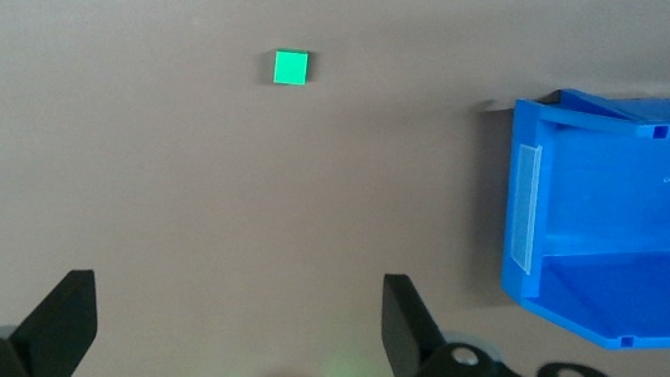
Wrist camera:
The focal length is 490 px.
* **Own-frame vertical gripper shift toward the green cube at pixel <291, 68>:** up
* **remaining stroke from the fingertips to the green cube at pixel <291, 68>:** 38.1 cm
